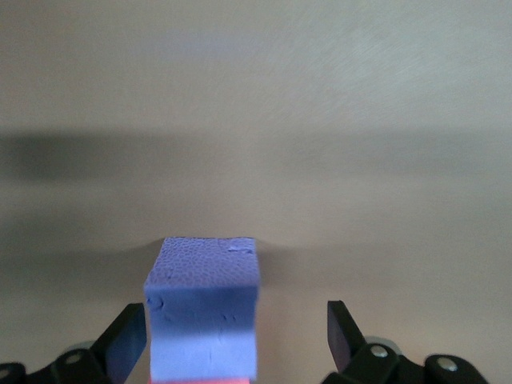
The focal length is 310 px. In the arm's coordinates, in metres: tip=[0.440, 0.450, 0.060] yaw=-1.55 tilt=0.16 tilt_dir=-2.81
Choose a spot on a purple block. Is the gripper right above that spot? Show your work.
Purple block: pixel (204, 316)
Going straight down, the gripper lands at: (237, 305)
Error right in the picture ~ -0.017 m
Error up in the picture ~ 0.002 m
Picture right, in the arm's axes = (cos(yaw), sin(yaw)) = (cos(-1.55), sin(-1.55)) = (0.021, -1.000)
Picture up, in the arm's axes = (-sin(yaw), cos(yaw)) = (1.000, 0.021)
Move = error right * picture right + error up * picture up = -0.017 * (0.021, -1.000) + 0.002 * (1.000, 0.021) = (0.002, 0.017) m
Goal = tip + move = (0.440, 0.450) + (0.002, 0.017) = (0.442, 0.467) m
Length of the move = sqrt(0.002**2 + 0.017**2) = 0.017 m
Lined up (within 0.02 m)? 0.017 < 0.02, so yes
